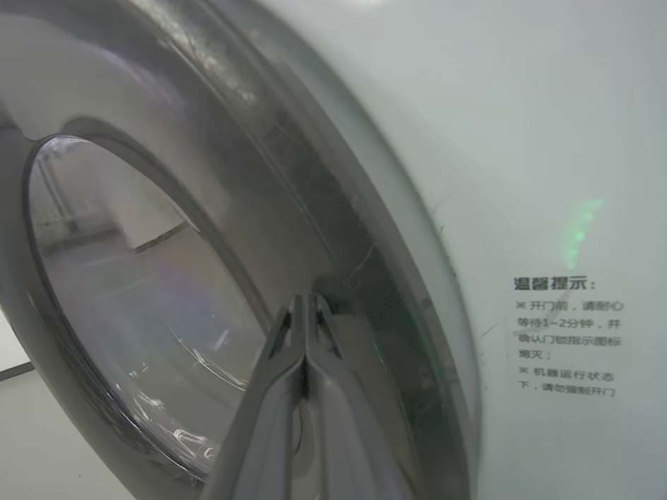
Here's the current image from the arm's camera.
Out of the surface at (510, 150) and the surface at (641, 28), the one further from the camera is the surface at (510, 150).
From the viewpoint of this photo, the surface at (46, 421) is 977 mm away.
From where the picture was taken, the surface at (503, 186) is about 121 mm away.
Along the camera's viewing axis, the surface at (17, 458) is 845 mm out.
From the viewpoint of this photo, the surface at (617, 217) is 112 mm away.
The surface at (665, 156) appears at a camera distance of 102 mm.
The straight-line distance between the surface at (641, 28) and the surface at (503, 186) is 49 mm.
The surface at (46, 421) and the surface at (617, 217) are 1459 mm apart.
